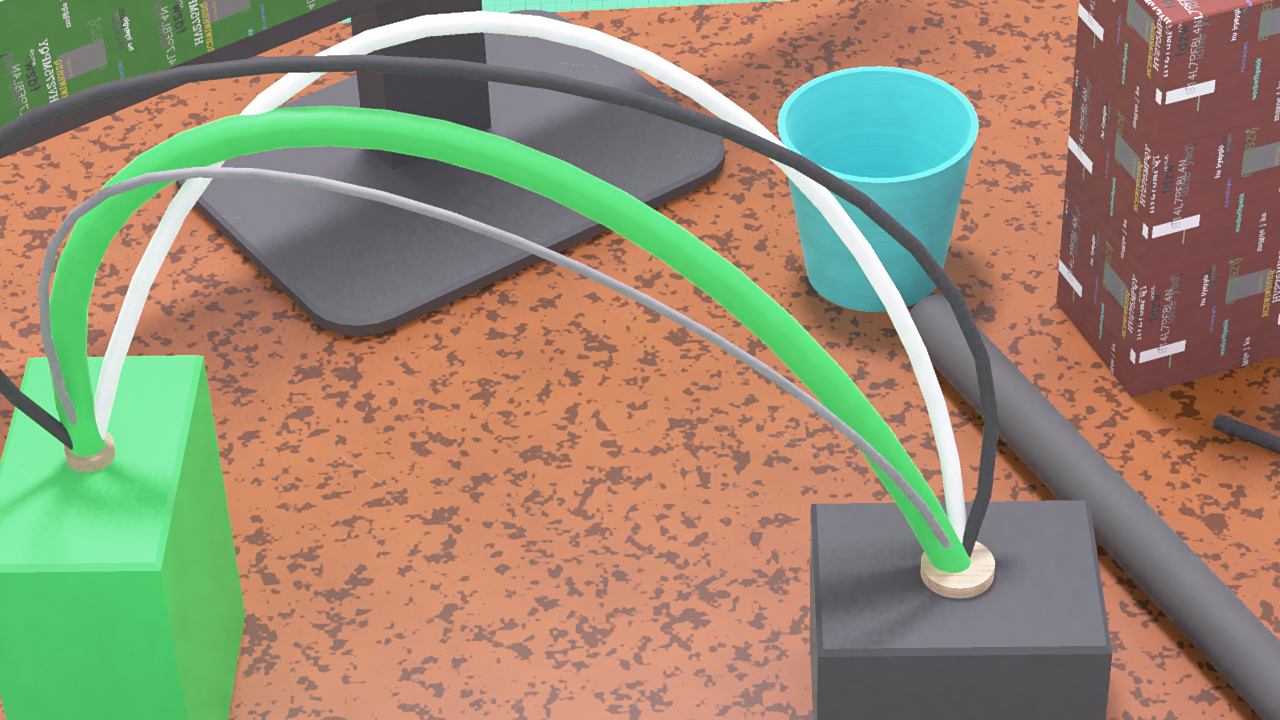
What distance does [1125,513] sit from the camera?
1.154m

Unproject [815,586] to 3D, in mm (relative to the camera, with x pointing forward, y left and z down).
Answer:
(1060, -63, 81)

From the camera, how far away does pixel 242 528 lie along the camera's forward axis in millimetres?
1200

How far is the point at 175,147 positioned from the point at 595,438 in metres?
0.318

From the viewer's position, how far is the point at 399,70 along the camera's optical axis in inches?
36.89

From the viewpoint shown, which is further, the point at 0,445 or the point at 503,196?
the point at 503,196

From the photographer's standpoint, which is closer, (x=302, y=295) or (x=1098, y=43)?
(x=1098, y=43)

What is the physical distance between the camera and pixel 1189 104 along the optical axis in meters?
1.154

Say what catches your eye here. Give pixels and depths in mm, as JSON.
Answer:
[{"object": "cup", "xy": [880, 143], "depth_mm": 1315}]

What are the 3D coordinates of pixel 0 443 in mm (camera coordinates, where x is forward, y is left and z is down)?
(1245, 270, 35)

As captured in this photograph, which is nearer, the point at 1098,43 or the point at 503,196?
the point at 1098,43

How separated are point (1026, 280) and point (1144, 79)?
0.563ft

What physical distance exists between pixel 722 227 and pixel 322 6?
0.684ft

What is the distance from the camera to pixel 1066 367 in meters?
1.262

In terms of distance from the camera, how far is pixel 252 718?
44.04 inches

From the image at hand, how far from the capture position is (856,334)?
128.3cm

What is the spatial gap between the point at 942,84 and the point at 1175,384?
16.6 centimetres

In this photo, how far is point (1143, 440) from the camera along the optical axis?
122.4 cm
